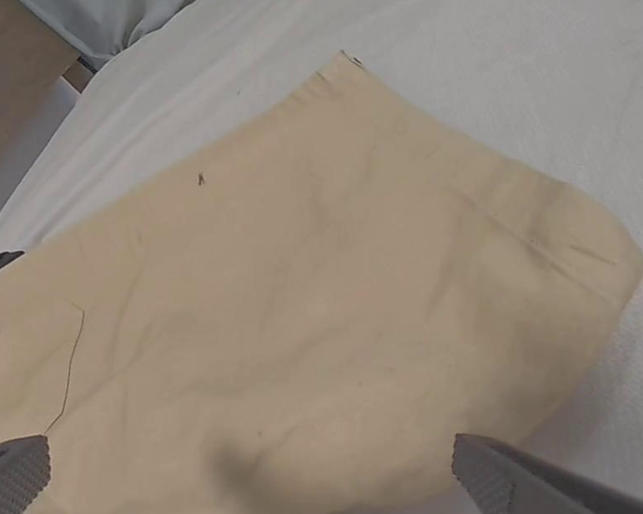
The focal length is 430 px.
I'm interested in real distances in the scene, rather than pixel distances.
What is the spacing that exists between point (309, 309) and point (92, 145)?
1.972 ft

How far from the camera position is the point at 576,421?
0.403ft

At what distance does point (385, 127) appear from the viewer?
0.235 m

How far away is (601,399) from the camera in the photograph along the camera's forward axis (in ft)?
0.400

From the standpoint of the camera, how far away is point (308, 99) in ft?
0.958

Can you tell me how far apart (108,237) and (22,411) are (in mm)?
145

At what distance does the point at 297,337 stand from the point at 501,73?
0.593ft

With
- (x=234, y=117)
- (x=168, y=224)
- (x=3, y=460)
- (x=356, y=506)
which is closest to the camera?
(x=3, y=460)

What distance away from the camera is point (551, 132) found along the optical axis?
18.5 centimetres

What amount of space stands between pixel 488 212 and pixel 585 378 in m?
0.067

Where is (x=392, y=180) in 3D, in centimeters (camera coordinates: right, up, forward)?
(3.5, 3.7, 21.0)

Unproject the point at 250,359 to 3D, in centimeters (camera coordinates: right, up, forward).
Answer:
(-2.9, -4.3, 17.8)

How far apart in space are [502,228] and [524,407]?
0.061 metres

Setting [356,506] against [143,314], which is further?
[143,314]

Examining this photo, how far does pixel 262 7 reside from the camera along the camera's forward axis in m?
0.574

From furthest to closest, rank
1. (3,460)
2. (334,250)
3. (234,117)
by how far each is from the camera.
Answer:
(234,117) → (334,250) → (3,460)

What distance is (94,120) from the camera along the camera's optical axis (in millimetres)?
735

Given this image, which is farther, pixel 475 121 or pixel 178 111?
pixel 178 111

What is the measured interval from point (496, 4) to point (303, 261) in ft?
0.733

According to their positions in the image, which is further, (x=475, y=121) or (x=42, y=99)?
(x=42, y=99)

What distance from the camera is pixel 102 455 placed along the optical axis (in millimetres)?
181

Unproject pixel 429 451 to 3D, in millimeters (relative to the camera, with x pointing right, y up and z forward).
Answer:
(34, -58, 126)

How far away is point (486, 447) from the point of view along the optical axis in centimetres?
9.0
